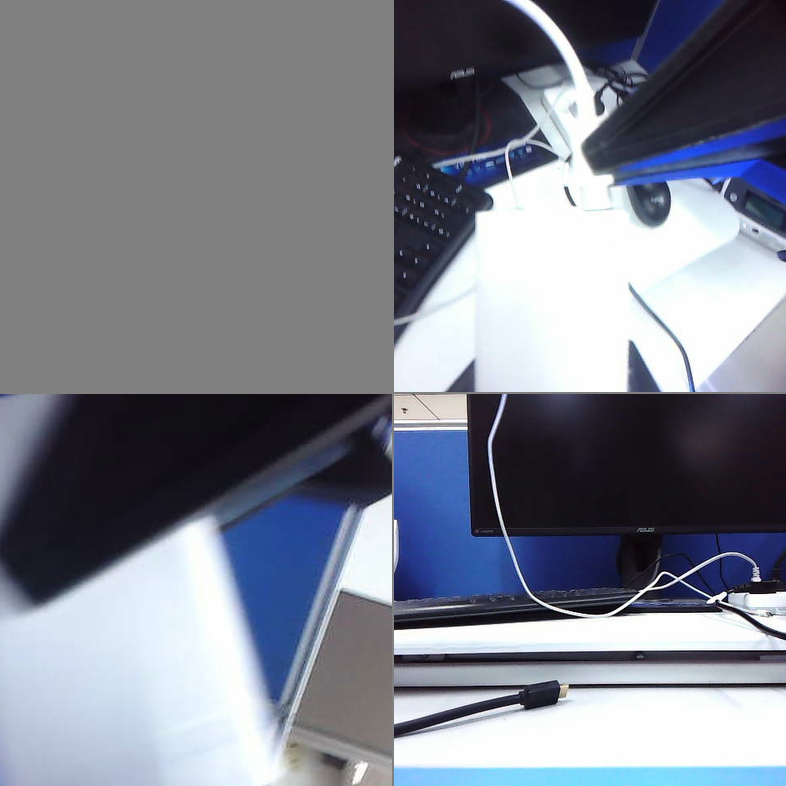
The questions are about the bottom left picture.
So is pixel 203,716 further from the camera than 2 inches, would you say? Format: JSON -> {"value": true}
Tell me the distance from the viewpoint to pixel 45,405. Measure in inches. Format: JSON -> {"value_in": 3.5}
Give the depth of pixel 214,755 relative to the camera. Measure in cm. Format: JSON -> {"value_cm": 9.1}
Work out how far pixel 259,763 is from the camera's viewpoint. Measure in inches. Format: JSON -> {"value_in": 3.7}
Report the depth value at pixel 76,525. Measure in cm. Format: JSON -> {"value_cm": 8.3}
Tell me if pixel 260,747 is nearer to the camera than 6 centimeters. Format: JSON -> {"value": false}
